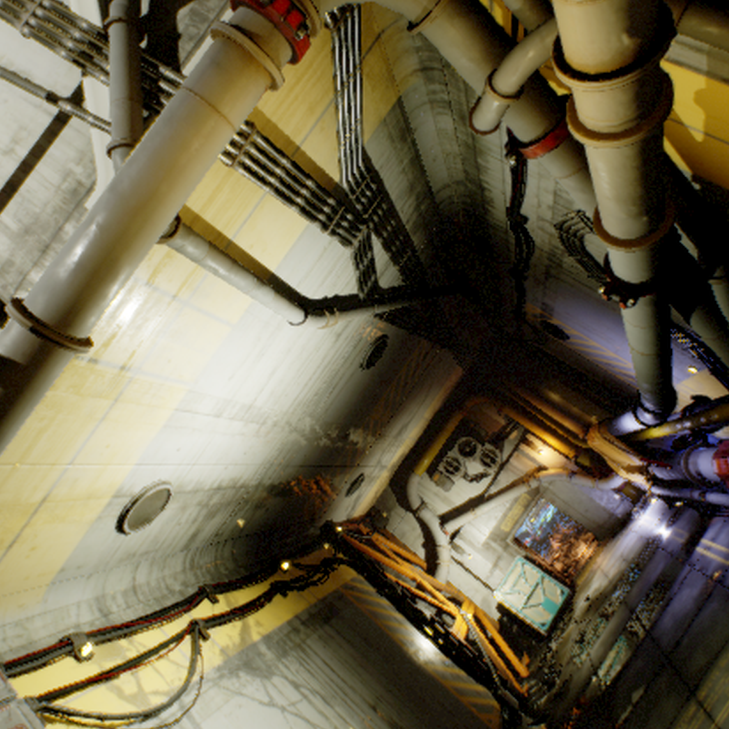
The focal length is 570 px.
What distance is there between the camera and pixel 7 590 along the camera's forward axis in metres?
6.39

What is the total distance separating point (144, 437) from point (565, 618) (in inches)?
628

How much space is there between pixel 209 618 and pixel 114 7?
832cm

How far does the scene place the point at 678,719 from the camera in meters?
8.16

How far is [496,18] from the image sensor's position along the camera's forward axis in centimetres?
513

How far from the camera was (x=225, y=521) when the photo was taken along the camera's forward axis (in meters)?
10.5

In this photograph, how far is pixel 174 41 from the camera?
4.89 metres

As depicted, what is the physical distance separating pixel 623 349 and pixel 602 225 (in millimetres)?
8085

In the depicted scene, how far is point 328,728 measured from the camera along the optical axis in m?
8.80

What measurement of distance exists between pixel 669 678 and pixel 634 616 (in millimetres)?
3442

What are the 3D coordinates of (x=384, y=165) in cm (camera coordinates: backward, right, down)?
(-755, 28, -273)

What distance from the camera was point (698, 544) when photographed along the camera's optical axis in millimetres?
11590

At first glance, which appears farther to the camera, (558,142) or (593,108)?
(558,142)

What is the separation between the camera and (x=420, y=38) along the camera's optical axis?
608 cm

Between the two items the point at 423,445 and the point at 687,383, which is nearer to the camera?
the point at 687,383

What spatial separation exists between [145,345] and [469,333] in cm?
1371

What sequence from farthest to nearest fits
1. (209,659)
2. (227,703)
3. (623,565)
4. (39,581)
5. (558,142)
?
1. (623,565)
2. (209,659)
3. (227,703)
4. (39,581)
5. (558,142)

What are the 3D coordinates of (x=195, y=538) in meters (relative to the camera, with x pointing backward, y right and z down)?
(-9.82, -2.87, 2.93)

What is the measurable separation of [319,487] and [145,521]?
674cm

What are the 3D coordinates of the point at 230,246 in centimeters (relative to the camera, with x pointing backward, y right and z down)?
(-595, -142, -127)

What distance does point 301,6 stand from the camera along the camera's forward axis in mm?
4047

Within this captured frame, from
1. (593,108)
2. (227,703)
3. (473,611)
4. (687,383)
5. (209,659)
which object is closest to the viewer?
(593,108)

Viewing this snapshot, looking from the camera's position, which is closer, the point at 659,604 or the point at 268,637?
the point at 268,637
